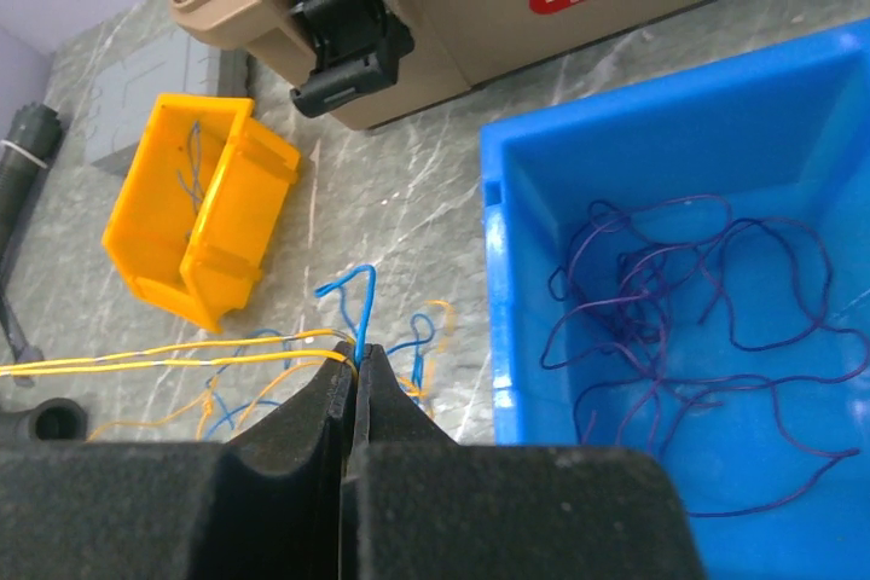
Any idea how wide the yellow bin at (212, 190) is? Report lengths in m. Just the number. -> 0.133
